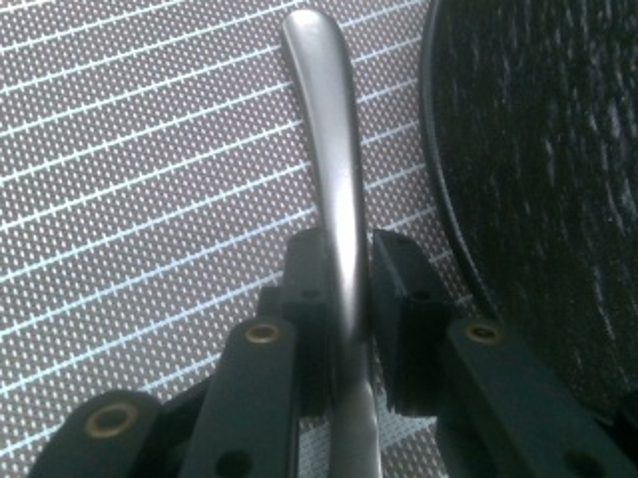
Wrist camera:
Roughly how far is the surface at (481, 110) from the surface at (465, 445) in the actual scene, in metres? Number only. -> 0.078
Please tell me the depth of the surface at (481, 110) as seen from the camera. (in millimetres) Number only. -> 109
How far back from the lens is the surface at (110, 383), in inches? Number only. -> 3.9
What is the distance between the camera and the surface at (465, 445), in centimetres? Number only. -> 6.8
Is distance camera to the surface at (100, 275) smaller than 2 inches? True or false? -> false
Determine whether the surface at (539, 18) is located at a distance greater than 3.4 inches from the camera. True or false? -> true
